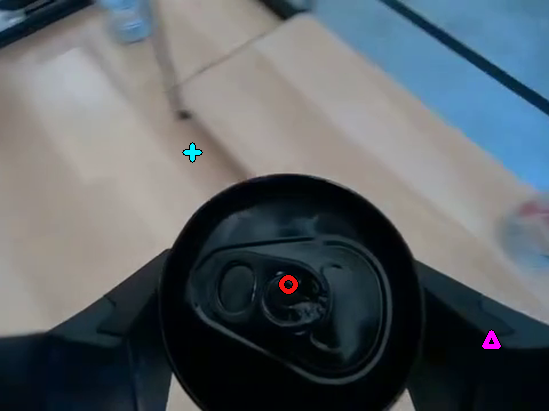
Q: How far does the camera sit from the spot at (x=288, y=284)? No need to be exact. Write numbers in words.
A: eight centimetres
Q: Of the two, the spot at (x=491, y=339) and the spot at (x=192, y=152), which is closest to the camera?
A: the spot at (x=491, y=339)
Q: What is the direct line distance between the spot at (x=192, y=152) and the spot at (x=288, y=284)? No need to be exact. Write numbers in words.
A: thirty-five centimetres
